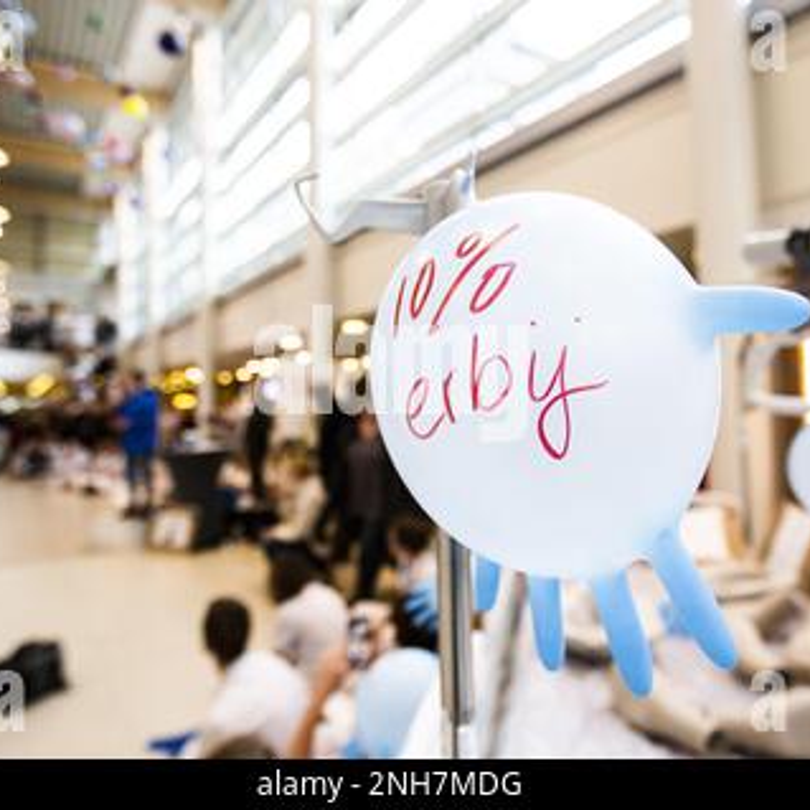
Would you say the vertical metal rod at (455, 552) is behind the white balloon at (554, 382), depth-wise, from the camera's view? Reply YES or NO.

YES

Tell me the distance from the viewpoint to the surface at (501, 156). Use inches.

About 22.0 inches.

Estimate depth: the surface at (587, 26). Use inches.

20.1 inches, roughly.

Between the vertical metal rod at (455, 552) and the surface at (587, 26), how far is it (inches)?

17.3 inches or so.

If I'm looking through this camera, how far away is the surface at (557, 69) (inches)?

Close to 21.2 inches.

Let me know the depth of the surface at (351, 44). Use inches.

23.5 inches or so.

how far away is the surface at (501, 156) from the white balloon at (554, 382)
Use inches.

The distance is about 11.2 inches.

